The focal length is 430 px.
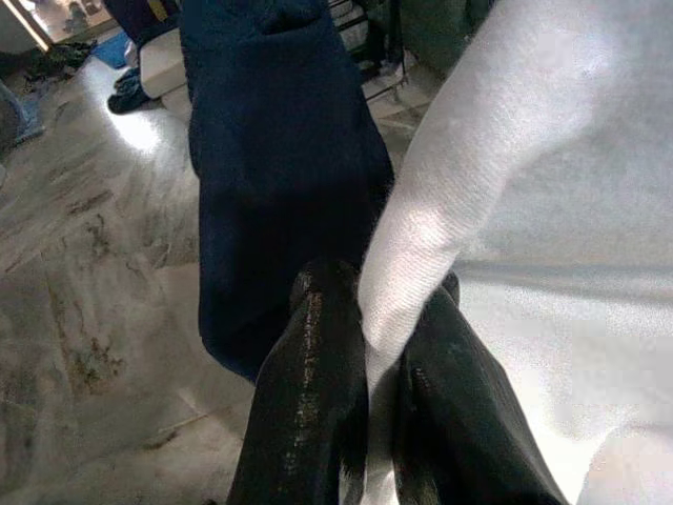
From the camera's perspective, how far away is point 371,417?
6.8cm

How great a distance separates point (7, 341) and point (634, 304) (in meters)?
1.468

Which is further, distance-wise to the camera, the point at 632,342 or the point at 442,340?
the point at 632,342

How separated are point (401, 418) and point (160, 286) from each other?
3.899ft

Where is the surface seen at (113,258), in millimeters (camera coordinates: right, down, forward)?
(-683, 12, 1263)

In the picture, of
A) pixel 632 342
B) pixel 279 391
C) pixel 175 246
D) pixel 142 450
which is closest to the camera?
pixel 279 391

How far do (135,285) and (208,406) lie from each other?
45.7cm

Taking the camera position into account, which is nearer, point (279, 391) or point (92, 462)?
point (279, 391)

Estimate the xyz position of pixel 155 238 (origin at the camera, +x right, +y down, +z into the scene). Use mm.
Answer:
(-559, -48, 1272)

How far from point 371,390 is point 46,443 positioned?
117.2 cm

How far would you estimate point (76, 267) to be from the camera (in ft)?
4.190

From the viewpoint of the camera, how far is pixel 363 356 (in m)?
0.063

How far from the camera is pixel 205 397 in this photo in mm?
921

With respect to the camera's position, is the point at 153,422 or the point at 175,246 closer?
the point at 153,422

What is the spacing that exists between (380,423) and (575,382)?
0.073 metres

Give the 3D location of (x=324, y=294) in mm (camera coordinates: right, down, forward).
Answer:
(-3, 6, 68)

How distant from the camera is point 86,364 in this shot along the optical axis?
1044 mm

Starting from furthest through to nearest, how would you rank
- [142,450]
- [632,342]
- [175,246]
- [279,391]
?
[175,246] > [142,450] > [632,342] > [279,391]

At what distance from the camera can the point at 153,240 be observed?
1268 millimetres

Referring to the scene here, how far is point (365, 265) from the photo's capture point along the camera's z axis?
0.069 m

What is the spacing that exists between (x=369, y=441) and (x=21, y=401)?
1.279m

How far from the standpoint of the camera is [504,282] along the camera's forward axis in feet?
0.318

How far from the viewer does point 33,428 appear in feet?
3.190
